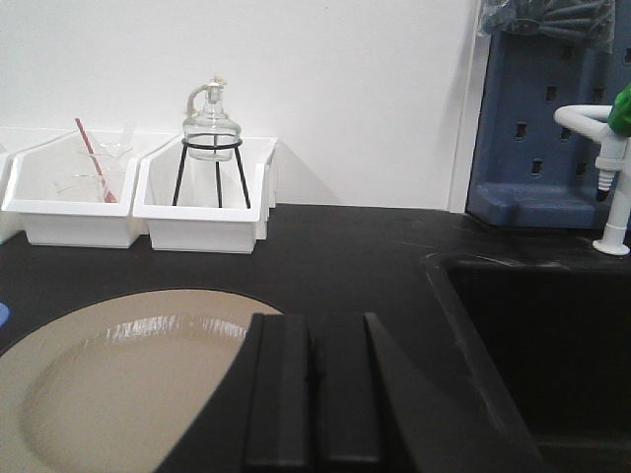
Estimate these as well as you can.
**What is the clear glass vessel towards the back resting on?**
The glass vessel is resting on a black tripod stand.

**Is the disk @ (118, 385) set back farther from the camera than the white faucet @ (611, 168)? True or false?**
false

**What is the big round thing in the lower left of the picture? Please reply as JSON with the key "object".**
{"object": "beige plate"}

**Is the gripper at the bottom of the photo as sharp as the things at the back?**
No, the dark gripper looks blurry, while the things at the back are clearer.

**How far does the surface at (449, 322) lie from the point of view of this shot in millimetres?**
The range from the camera to the surface at (449, 322) is 495 millimetres.

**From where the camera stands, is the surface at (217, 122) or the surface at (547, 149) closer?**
Of the surface at (217, 122) and the surface at (547, 149), nearest the camera position is the surface at (217, 122).

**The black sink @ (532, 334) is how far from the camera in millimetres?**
From the viewpoint of this photo, the black sink @ (532, 334) is 637 millimetres away.

